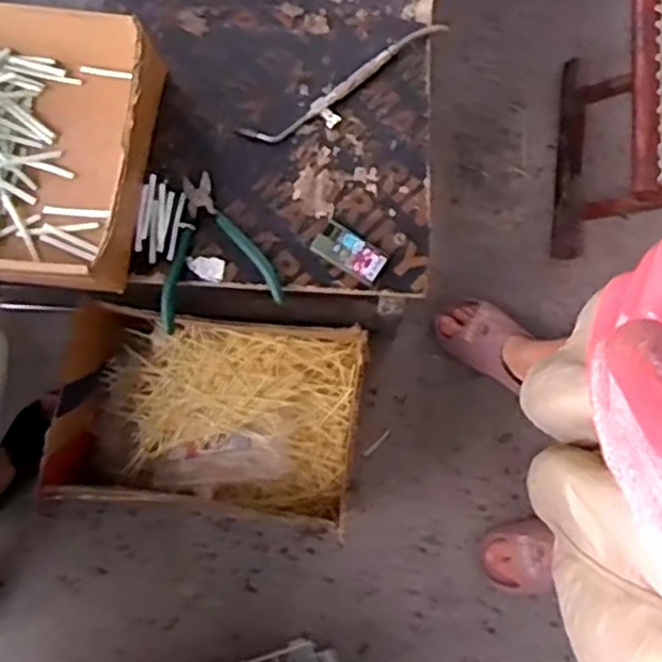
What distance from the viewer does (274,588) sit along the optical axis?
4.120 ft

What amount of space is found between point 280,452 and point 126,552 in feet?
1.316

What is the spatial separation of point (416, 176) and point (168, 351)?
500mm

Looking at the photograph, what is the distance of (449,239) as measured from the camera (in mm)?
1252

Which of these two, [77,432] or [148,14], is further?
[77,432]

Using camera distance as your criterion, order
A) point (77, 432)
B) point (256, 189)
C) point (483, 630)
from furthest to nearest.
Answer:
point (483, 630) > point (77, 432) > point (256, 189)

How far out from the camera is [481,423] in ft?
4.143

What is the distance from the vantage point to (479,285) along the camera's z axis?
4.133 ft

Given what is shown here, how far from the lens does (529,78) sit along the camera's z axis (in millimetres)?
1281

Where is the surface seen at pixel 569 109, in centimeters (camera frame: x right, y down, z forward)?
(41.6, -38.9, 125.5)

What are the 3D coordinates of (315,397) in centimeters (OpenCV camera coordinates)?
(-2.1, 8.6, 104.8)

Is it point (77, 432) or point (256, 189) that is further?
point (77, 432)

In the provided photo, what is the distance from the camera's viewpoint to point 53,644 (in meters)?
1.252

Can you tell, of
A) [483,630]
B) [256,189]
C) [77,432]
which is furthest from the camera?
[483,630]

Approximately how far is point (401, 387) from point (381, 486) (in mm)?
161

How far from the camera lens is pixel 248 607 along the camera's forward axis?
1272mm

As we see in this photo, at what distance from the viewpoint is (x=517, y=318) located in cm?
126.5

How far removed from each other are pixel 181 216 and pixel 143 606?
2.609 feet

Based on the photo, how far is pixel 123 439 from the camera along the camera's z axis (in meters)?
1.067

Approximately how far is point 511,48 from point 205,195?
32.70 inches

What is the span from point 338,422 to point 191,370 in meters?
0.216

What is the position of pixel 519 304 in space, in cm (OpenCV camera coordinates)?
(32.2, -5.1, 126.7)
